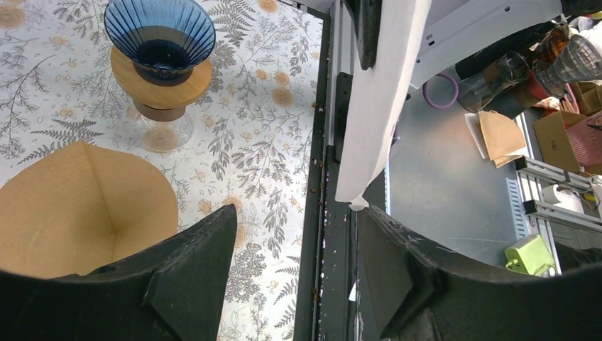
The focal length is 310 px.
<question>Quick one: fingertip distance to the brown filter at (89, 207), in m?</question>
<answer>0.186 meters</answer>
